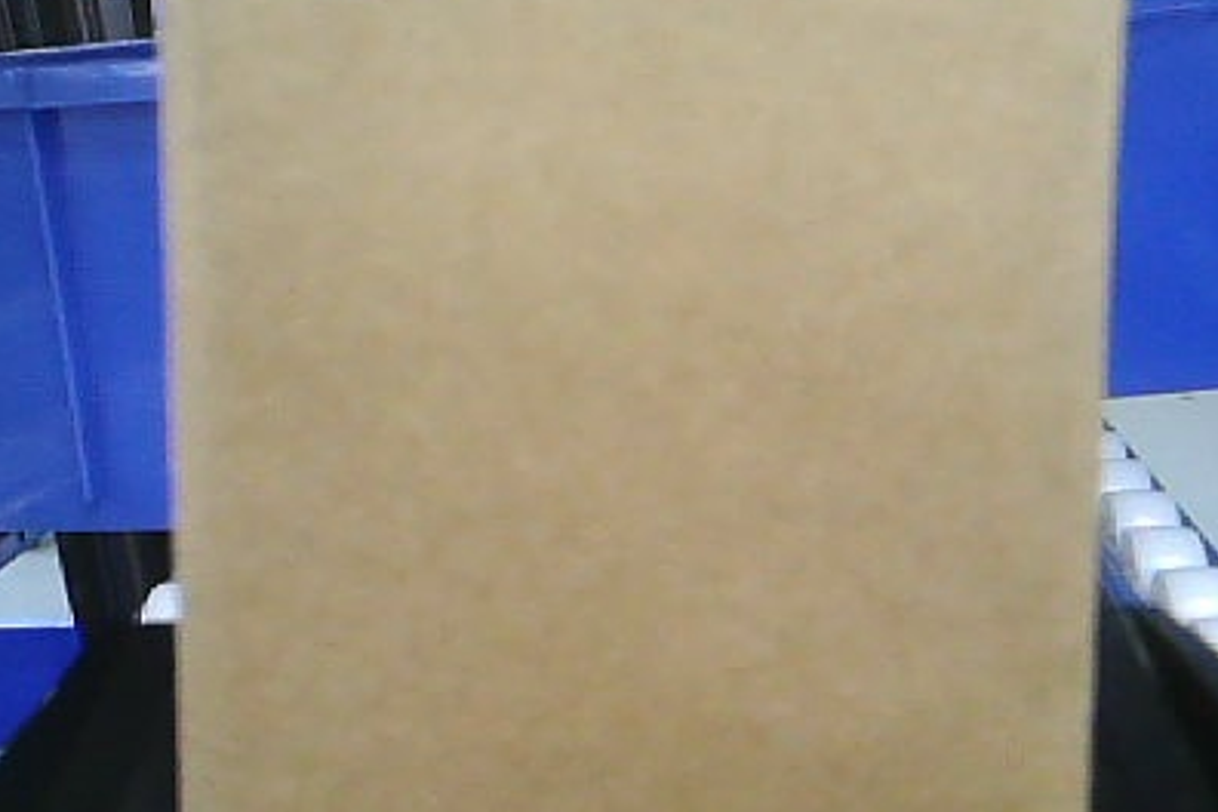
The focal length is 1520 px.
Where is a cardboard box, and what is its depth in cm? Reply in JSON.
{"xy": [641, 352], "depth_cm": 7.6}
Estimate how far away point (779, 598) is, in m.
0.078
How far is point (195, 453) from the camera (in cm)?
7.9
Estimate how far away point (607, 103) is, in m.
0.074
